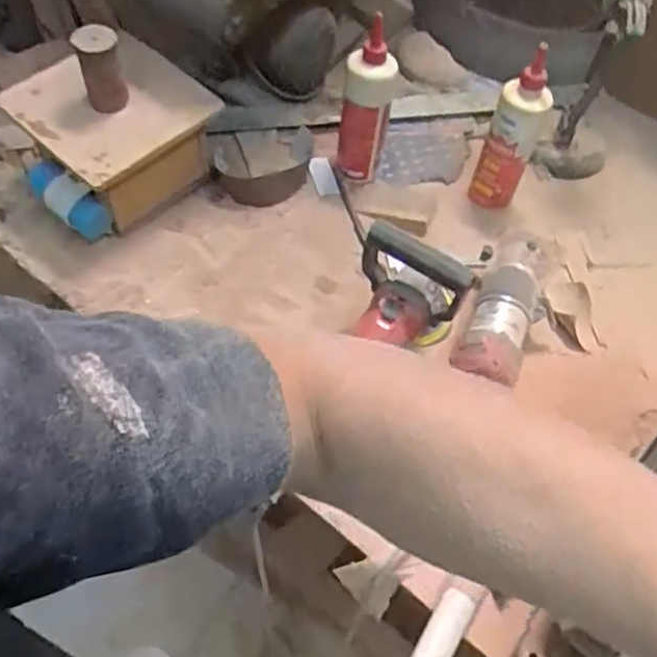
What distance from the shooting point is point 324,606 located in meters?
1.199

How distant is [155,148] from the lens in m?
0.819

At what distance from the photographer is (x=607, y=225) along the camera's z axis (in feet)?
3.307

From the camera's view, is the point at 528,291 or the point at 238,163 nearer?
the point at 528,291

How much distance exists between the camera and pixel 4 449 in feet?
0.655

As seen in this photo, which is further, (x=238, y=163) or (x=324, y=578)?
(x=324, y=578)

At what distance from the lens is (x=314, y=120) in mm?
1037

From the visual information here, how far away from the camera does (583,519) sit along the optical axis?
23.6cm

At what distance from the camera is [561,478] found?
0.798ft

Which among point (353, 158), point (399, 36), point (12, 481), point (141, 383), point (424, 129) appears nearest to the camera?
point (12, 481)

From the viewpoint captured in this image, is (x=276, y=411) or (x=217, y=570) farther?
(x=217, y=570)

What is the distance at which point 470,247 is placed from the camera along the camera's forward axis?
0.949 m

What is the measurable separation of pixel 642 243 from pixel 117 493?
3.070 ft

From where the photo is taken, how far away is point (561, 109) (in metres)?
1.077

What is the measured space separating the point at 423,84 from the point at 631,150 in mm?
343

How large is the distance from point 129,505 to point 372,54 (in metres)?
0.744

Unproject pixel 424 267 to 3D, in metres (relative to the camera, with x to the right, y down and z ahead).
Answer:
(0.098, -0.062, 0.701)

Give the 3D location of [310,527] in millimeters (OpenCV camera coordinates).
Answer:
(-31, 336, 1180)

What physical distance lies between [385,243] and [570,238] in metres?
0.373

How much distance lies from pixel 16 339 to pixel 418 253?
53.0 centimetres

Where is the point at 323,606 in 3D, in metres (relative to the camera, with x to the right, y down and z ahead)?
(-0.008, 0.476, 1.198)

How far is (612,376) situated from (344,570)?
40.6 cm

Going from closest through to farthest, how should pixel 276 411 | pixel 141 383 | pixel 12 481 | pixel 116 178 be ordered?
pixel 12 481, pixel 141 383, pixel 276 411, pixel 116 178
